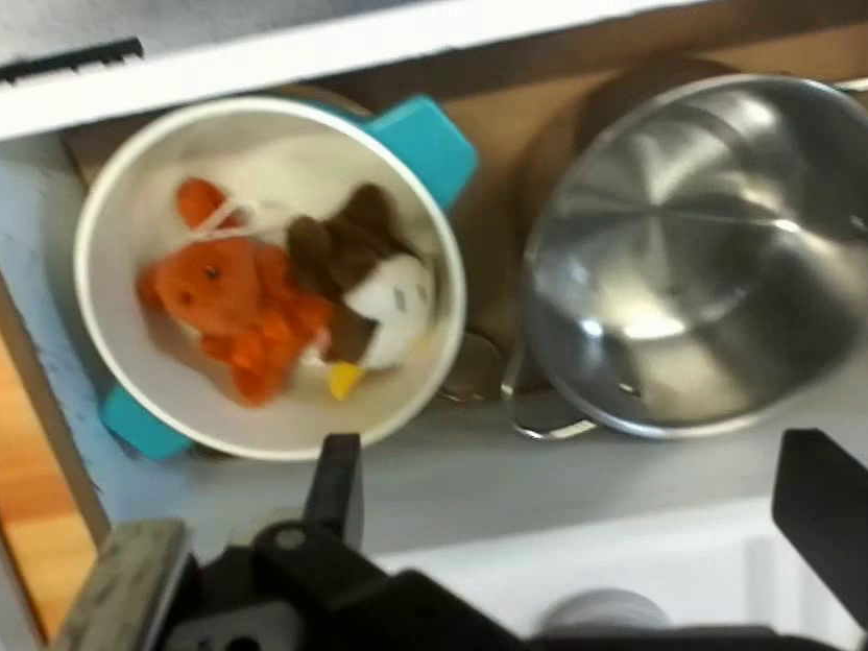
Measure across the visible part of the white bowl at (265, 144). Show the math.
True size ≈ 12.7 cm
Edges: (76, 278), (463, 278)
Apparent size = 463 - 76 = 387 px
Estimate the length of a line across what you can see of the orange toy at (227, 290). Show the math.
True size ≈ 5.7 cm
Edges: (184, 247), (295, 359)
Apparent size = sqrt((295 - 184)^2 + (359 - 247)^2) = 158 px
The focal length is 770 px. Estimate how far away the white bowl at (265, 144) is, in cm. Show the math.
Distance = focal length * true size / apparent size = 770 * 12.7 / 387 = 25.3 cm
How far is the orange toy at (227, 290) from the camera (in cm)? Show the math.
Distance = focal length * true size / apparent size = 770 * 5.7 / 158 = 27.8 cm
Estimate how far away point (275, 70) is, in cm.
21.3
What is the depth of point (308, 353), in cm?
30.5
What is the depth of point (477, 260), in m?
0.314
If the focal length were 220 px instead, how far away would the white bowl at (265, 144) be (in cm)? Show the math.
Distance = focal length * true size / apparent size = 220 * 12.7 / 387 = 7.2 cm
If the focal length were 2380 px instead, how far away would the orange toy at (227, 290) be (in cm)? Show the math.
Distance = focal length * true size / apparent size = 2380 * 5.7 / 158 = 85.9 cm
